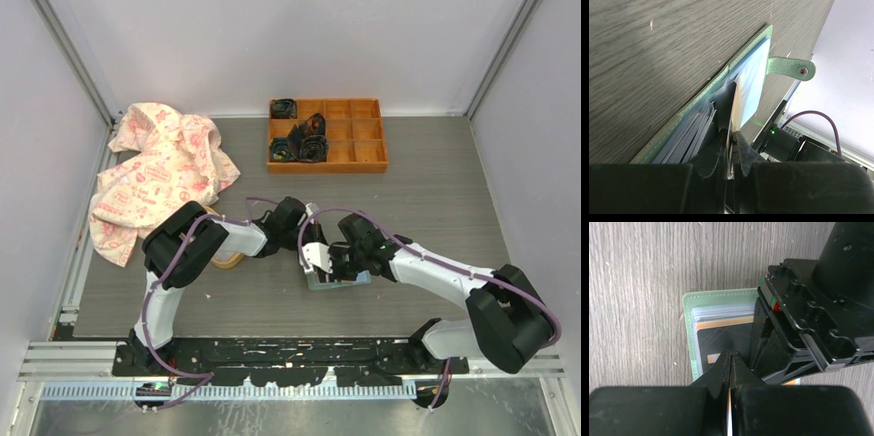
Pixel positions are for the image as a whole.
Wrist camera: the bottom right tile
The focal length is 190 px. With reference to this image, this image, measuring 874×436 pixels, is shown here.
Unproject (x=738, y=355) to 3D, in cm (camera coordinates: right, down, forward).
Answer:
(0.5, 1.8, 12.8)

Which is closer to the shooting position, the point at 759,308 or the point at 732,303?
the point at 759,308

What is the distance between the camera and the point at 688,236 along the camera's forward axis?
5.92 inches

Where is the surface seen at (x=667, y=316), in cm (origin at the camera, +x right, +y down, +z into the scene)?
(-5.2, -1.0, 15.9)

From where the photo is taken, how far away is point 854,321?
0.289 ft

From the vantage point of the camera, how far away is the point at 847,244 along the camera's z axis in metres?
0.086

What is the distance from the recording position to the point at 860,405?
0.032 m

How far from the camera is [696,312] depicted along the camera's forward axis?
0.148m

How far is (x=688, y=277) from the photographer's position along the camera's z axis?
156 mm

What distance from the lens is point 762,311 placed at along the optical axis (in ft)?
0.421

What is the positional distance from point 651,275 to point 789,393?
14.8 cm

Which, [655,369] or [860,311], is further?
[655,369]

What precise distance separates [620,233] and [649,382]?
12.0 cm

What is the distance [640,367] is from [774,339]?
0.384 ft

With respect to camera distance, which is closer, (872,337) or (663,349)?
(872,337)

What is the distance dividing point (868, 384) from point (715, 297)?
0.197 m

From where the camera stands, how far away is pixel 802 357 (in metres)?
0.098

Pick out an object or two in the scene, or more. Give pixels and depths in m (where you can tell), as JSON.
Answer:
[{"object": "grey wood-grain table", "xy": [614, 311], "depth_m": 0.151}, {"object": "small mint-green folding card holder", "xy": [688, 306], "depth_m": 0.151}, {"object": "dark-and-orange plastic credit card", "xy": [723, 338], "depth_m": 0.153}, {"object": "thin whitish plastic credit card", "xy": [728, 418]}]
